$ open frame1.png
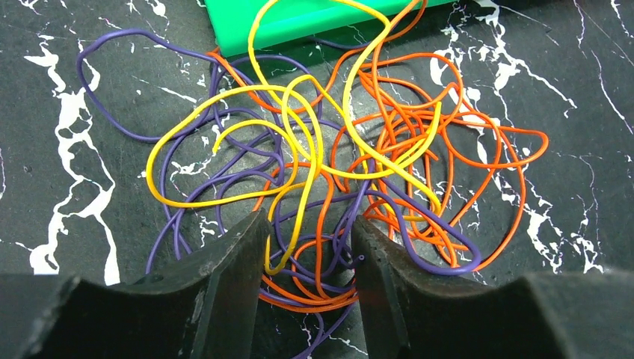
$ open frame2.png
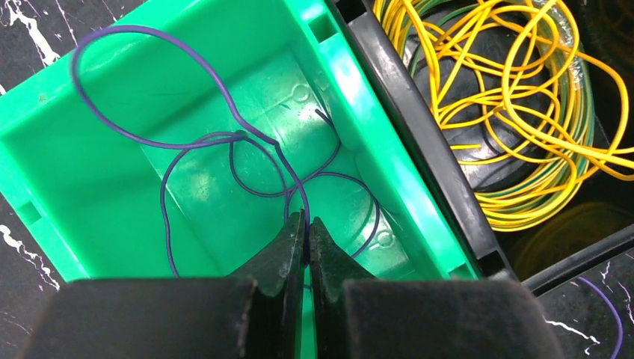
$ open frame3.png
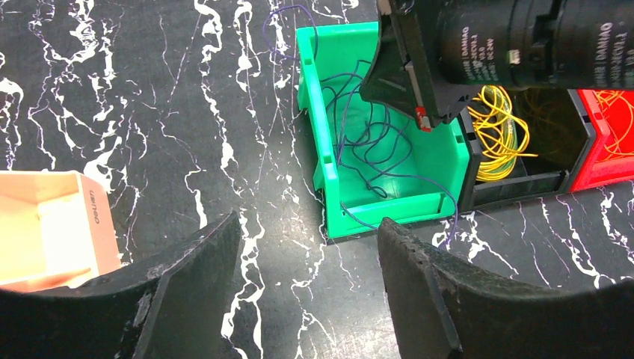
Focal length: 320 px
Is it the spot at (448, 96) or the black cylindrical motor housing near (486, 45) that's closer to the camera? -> the black cylindrical motor housing near (486, 45)
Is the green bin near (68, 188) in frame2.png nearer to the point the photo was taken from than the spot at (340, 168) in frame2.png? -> yes
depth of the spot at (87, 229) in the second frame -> 4.5 in
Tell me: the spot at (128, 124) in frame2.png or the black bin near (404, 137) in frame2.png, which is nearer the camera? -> the black bin near (404, 137) in frame2.png
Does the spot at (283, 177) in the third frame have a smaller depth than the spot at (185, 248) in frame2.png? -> no
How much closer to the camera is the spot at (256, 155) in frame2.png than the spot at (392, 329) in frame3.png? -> 4.7 in
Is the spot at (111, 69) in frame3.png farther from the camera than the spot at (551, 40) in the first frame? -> yes
